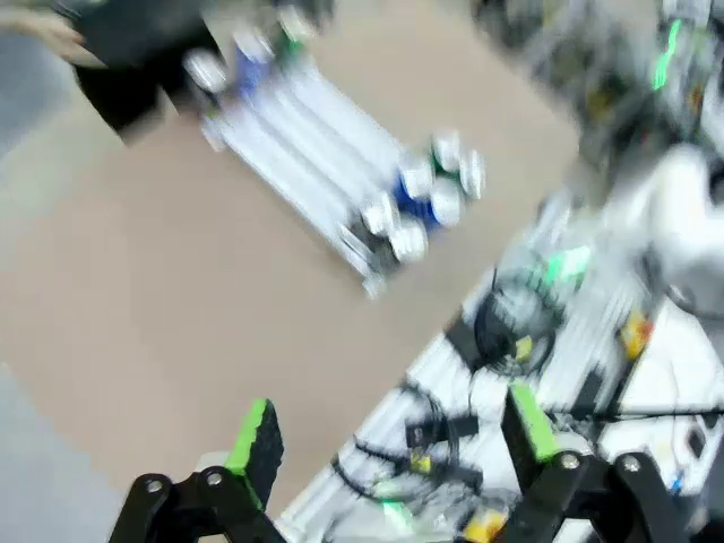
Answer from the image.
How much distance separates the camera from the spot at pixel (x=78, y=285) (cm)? 50.5cm or so.
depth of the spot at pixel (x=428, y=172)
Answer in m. Looks like 0.529m.
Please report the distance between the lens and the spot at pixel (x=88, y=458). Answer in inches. Maybe 18.0in.
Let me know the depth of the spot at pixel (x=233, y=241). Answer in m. Close to 0.584m.
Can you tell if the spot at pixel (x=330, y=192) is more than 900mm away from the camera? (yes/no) no
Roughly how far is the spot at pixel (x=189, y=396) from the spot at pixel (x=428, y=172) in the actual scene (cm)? Estimated: 44.8cm.
